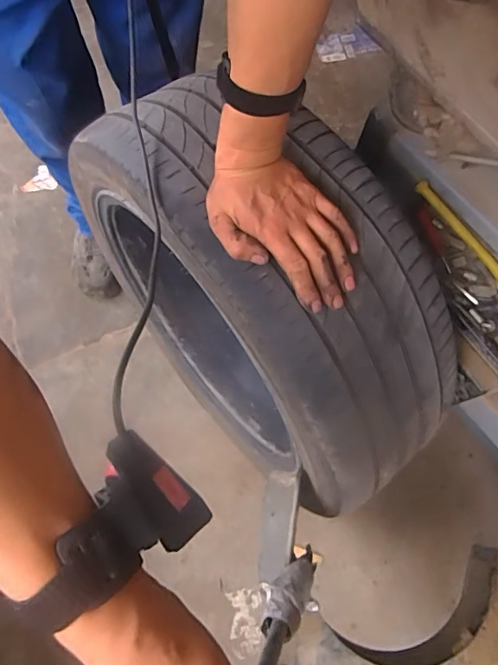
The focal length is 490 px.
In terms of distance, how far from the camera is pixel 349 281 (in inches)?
17.81

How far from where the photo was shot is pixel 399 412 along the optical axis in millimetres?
535

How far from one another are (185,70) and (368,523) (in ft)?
2.90

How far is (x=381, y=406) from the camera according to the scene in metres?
0.51

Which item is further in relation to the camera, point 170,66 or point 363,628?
point 363,628

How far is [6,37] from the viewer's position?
1.832ft

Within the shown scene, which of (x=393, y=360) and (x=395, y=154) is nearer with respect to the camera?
(x=393, y=360)

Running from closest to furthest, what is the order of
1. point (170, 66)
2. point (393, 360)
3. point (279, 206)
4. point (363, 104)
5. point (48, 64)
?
point (279, 206) < point (393, 360) < point (48, 64) < point (170, 66) < point (363, 104)

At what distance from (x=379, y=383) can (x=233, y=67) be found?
323 millimetres

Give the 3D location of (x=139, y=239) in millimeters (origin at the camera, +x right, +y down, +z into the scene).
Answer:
(-185, -164, 832)

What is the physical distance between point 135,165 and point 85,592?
1.232ft

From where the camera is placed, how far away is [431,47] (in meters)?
0.45

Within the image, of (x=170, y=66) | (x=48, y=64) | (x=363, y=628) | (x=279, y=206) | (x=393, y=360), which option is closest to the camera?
(x=279, y=206)

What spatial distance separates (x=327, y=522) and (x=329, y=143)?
75.5cm

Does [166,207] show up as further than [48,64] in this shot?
No

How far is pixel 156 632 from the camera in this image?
0.25 meters

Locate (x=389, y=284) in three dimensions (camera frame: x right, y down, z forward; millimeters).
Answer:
(141, -52, 482)

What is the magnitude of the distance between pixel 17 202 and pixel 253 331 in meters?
0.93

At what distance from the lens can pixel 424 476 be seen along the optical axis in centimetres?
102.1

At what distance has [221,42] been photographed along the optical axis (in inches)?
47.30

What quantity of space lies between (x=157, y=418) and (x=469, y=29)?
0.84 meters

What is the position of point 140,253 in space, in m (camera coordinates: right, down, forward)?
(-0.189, -0.145, 0.858)

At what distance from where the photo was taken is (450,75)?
1.445ft
